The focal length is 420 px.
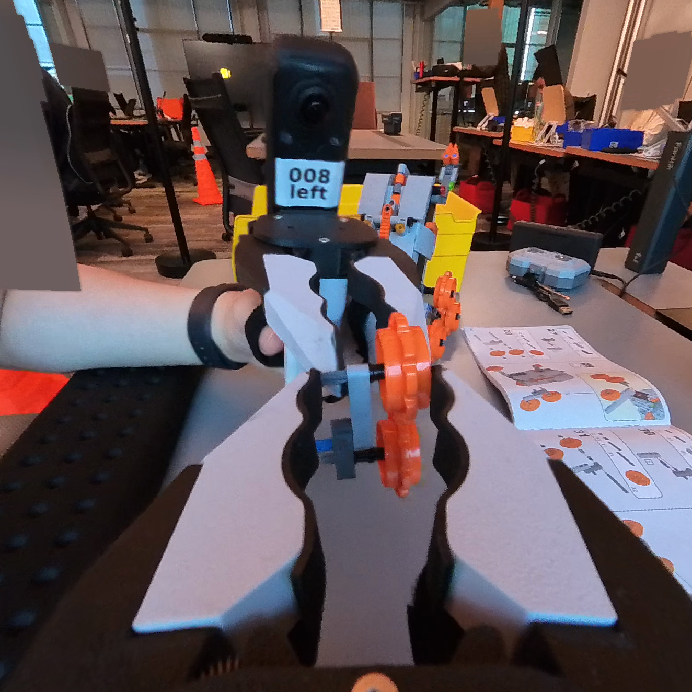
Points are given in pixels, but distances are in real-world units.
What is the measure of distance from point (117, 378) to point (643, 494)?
0.391 metres

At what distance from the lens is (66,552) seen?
0.204 meters

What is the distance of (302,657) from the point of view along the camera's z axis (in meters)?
0.169

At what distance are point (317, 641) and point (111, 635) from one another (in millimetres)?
151

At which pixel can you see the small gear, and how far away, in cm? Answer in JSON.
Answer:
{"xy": [397, 455], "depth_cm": 14.5}

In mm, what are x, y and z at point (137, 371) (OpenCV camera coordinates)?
(-170, 26, 363)

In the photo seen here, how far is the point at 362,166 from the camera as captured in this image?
5.502 feet

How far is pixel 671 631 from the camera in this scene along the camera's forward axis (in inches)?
2.02

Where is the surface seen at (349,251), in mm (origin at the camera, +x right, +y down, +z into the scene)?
(3, -50, 248)

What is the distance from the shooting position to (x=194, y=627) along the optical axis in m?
0.058

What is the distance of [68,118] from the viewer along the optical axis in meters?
2.886

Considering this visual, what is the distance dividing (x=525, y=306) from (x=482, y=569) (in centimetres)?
50.6

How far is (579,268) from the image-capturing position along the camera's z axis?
54.7 centimetres

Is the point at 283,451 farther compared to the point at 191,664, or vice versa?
the point at 283,451

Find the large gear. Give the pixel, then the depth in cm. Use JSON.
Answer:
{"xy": [404, 378], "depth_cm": 13.8}

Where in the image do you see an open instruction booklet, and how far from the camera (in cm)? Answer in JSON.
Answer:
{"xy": [642, 477], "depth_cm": 24.8}

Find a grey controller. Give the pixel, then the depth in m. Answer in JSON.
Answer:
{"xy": [549, 268], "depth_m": 0.556}

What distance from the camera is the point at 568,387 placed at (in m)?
0.326

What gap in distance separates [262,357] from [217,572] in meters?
0.210

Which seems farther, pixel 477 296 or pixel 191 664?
pixel 477 296
